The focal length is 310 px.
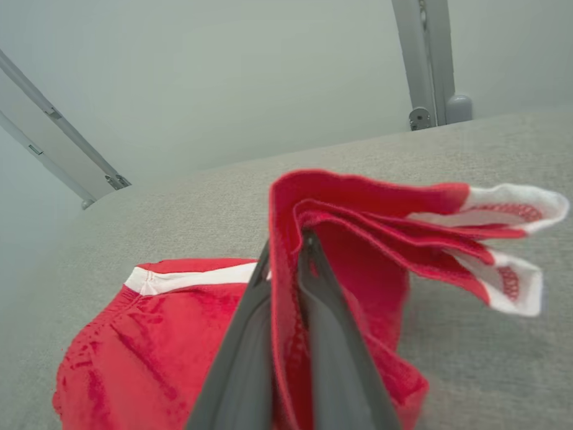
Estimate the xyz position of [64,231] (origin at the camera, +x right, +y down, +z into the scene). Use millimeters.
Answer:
(-407, 31, 546)

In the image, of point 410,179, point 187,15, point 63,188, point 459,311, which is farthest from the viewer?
point 63,188

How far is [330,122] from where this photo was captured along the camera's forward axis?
0.648 m

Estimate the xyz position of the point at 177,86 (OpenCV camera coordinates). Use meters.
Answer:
(-0.255, -0.300, 0.708)

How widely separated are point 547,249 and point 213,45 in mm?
634

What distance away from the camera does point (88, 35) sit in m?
0.676

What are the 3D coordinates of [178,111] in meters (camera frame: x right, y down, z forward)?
(-0.269, -0.260, 0.762)

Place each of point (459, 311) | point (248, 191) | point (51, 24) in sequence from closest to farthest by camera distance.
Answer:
point (459, 311), point (248, 191), point (51, 24)

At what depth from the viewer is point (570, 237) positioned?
0.564ft

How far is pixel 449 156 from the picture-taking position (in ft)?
0.874

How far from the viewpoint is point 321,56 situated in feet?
1.813

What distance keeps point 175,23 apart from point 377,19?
387mm

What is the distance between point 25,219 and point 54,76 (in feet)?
1.343

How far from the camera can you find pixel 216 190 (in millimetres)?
396

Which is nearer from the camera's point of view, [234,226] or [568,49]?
[234,226]

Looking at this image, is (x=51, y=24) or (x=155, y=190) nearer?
(x=155, y=190)

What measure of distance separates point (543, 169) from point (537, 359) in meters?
0.140

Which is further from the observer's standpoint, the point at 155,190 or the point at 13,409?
the point at 155,190

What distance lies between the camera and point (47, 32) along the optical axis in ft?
2.317

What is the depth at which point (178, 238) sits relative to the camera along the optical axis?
1.120ft

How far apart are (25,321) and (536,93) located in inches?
32.13

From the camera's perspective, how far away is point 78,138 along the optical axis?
976 mm

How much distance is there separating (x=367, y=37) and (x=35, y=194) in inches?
38.33
